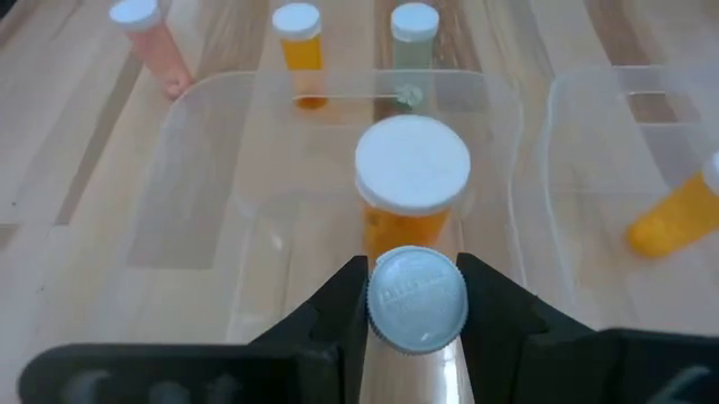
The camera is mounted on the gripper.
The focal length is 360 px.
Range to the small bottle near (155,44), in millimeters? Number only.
221
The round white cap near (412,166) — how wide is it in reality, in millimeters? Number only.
44
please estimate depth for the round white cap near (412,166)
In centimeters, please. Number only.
13.8
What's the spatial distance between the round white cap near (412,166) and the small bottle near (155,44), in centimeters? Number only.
18.8
